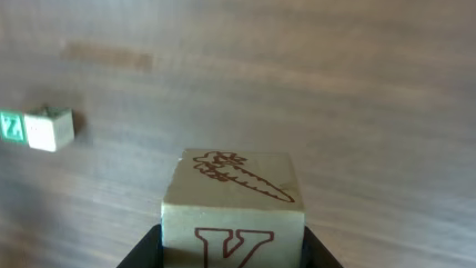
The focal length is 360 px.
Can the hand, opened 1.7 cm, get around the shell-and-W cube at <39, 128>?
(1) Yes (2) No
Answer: 2
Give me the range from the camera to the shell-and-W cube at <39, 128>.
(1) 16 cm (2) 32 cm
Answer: 2
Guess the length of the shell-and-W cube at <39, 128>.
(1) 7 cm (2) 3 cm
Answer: 1
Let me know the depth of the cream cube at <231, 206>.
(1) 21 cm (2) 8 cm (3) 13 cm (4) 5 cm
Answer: 2
